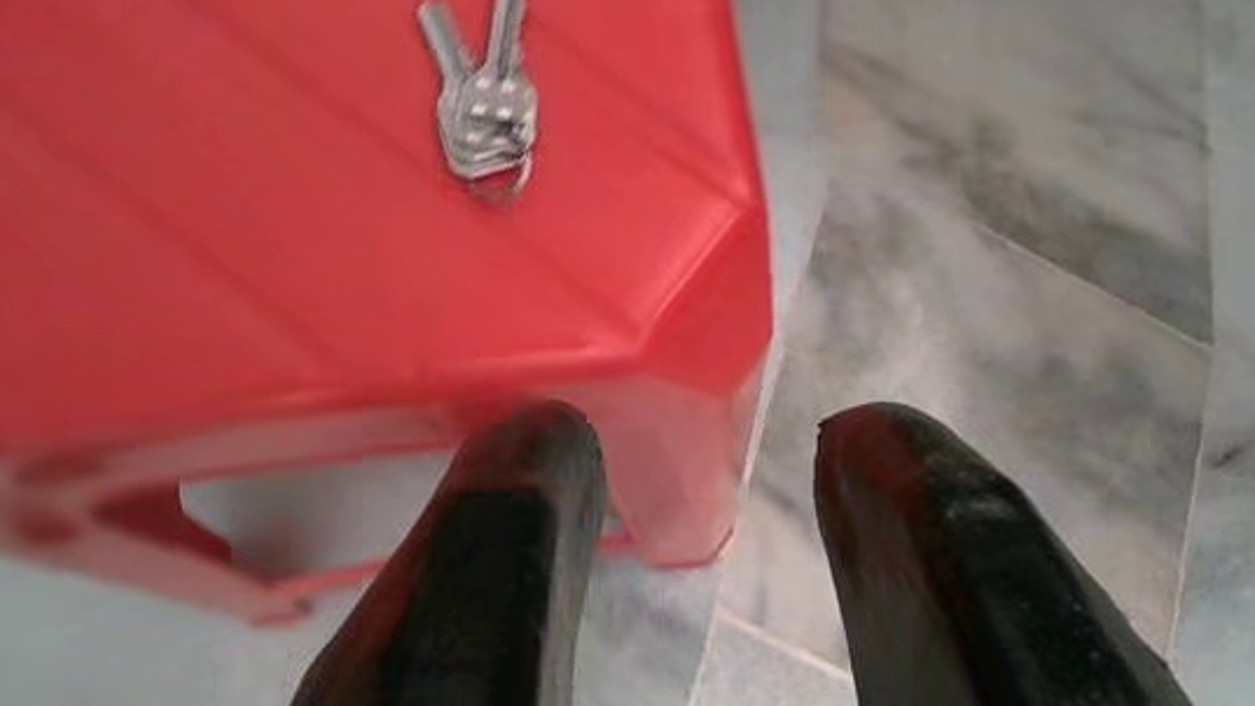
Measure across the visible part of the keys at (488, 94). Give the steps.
Real size ≈ 2.4 cm
Edge pixels: (439, 103), (533, 86)
Size in pixels = √((533 − 439)² + (103 − 86)²) = 96 px
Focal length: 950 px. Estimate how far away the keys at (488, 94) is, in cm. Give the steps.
Distance from the camera = focal length × real size / size in pixels = 950 × 2.4 / 96 = 23.8 cm
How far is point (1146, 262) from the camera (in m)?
0.728
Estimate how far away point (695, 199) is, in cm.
23.5
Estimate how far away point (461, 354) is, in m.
0.224
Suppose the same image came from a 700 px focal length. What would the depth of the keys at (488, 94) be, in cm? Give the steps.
Distance from the camera = focal length × real size / size in pixels = 700 × 2.4 / 96 = 17.5 cm
